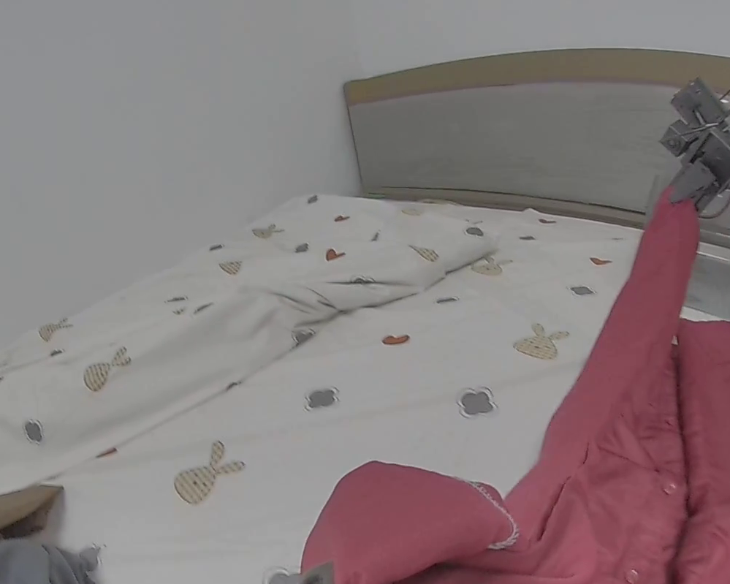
> For this photo, is the point at x=82, y=234 or the point at x=67, y=498 closer to the camera?
The point at x=67, y=498.
> Depth of the point at x=577, y=582 from the viewer? Spell it out.
One hundred ninety-four millimetres.
> Between the point at x=468, y=164 and the point at x=181, y=156, which is at greater depth?
The point at x=468, y=164.
